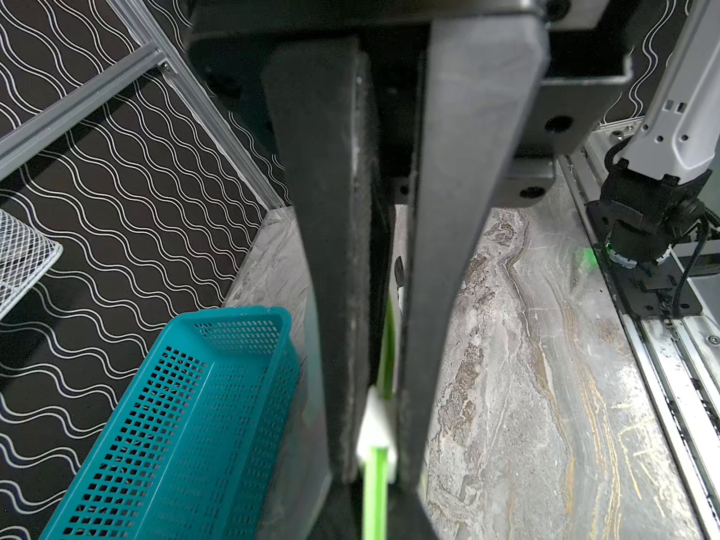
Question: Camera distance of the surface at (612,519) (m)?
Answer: Somewhere near 0.288 m.

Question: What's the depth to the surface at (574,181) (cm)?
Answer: Roughly 53.1 cm.

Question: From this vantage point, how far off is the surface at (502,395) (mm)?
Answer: Close to 384 mm.

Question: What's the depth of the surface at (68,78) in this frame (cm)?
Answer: It's 51.2 cm away.

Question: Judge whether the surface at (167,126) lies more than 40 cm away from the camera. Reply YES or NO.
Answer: YES

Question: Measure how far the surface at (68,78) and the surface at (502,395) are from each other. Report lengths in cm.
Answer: 80.7 cm or so.

